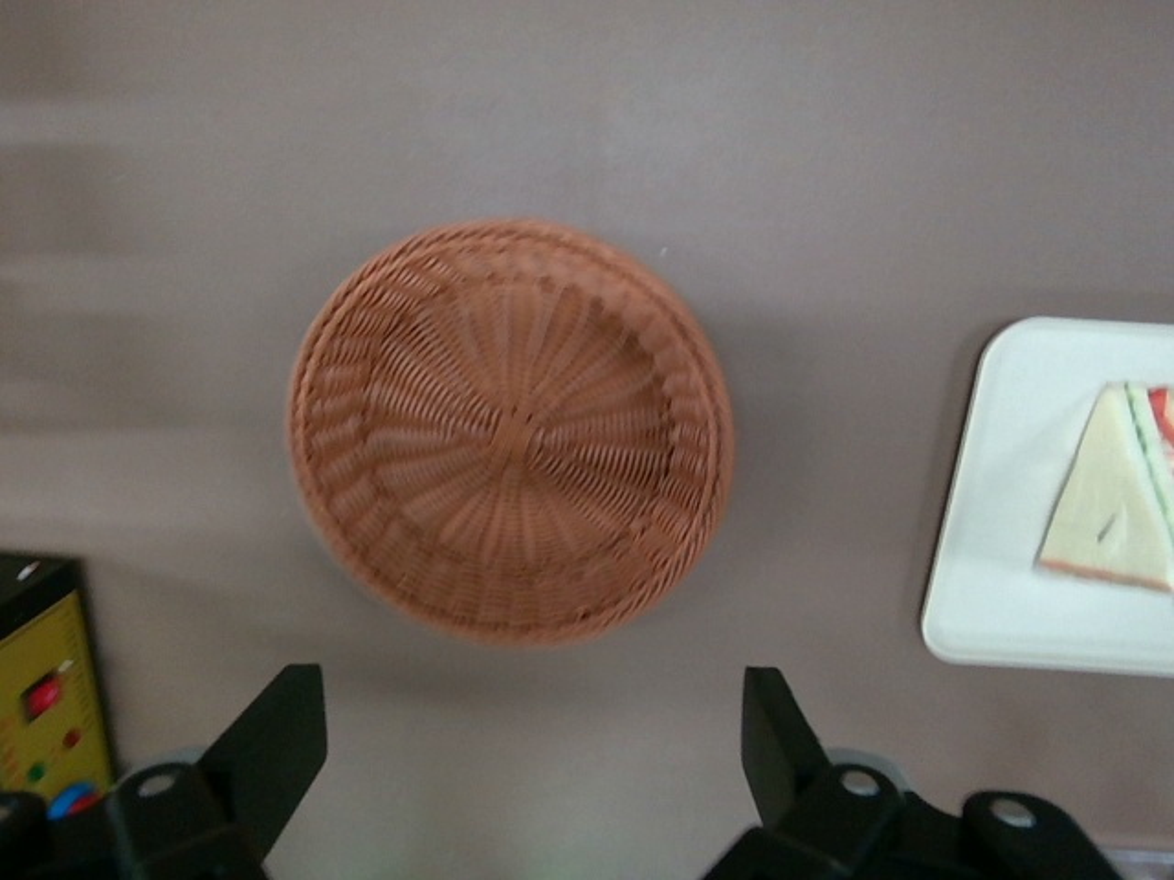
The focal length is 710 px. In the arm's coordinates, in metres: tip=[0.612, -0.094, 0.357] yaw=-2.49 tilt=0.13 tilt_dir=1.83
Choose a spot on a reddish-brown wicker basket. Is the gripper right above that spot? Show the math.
Reddish-brown wicker basket: at (505, 429)
Going straight down, the gripper lands at: (595, 385)
Error right in the image: about -0.065 m
Error up in the image: about -0.033 m
Image right, in the arm's axes = (cos(yaw), sin(yaw)) = (cos(-2.49), sin(-2.49)) = (-0.795, -0.606)
Image up, in the arm's axes = (-sin(yaw), cos(yaw)) = (0.606, -0.795)
Move = error right * image right + error up * image up = -0.065 * (-0.795, -0.606) + (-0.033) * (0.606, -0.795) = (0.032, 0.066) m
Goal = tip + move = (0.612, -0.094) + (0.032, 0.066) = (0.644, -0.028) m
Distance to move = sqrt(0.032^2 + 0.066^2) = 0.073 m
Lined up (within 0.02 m)? 0.073 >= 0.02, so no
